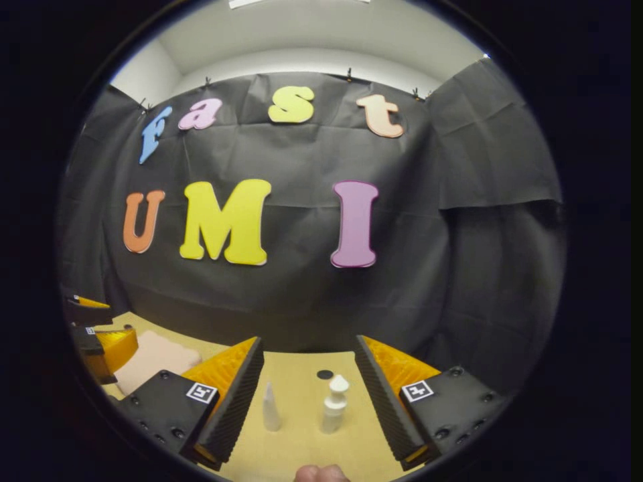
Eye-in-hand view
Depth to point [151, 238], please.
Answer: 697 mm.
Depth to point [334, 299], please.
Answer: 761 mm.
Depth to point [421, 196], please.
Answer: 816 mm.
Depth to point [343, 284], please.
Answer: 763 mm.
